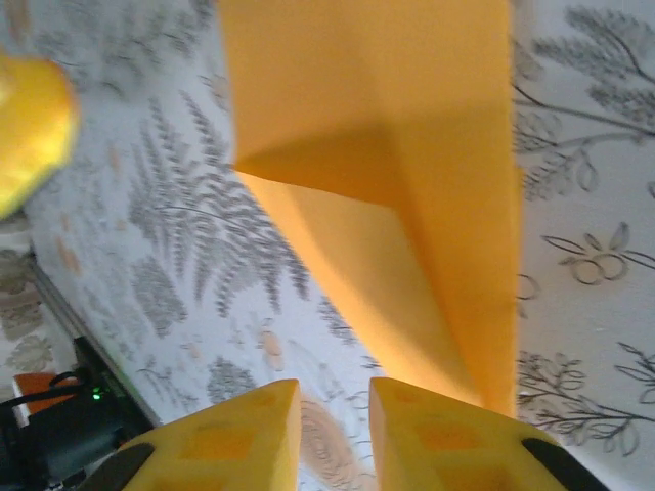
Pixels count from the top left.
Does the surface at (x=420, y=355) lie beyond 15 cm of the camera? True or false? false
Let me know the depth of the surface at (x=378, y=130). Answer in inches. about 3.9 in
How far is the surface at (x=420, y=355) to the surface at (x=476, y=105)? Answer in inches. about 2.5 in
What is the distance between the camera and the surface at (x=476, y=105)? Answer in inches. about 3.2 in
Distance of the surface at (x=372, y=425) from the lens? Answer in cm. about 9.1 cm
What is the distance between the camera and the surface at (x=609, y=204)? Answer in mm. about 71 mm
